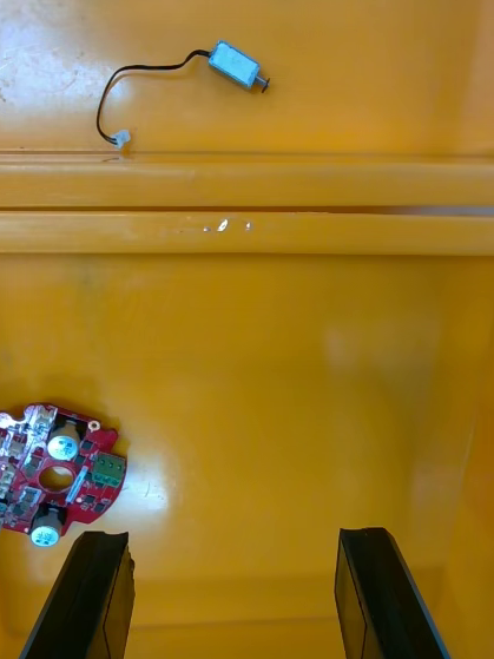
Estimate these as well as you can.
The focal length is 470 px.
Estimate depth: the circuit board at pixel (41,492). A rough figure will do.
0.26 meters
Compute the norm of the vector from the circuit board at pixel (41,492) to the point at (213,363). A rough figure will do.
0.12 meters
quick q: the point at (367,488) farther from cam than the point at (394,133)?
Yes
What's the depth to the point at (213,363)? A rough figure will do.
0.26 meters
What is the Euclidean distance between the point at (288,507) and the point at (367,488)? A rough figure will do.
0.05 meters
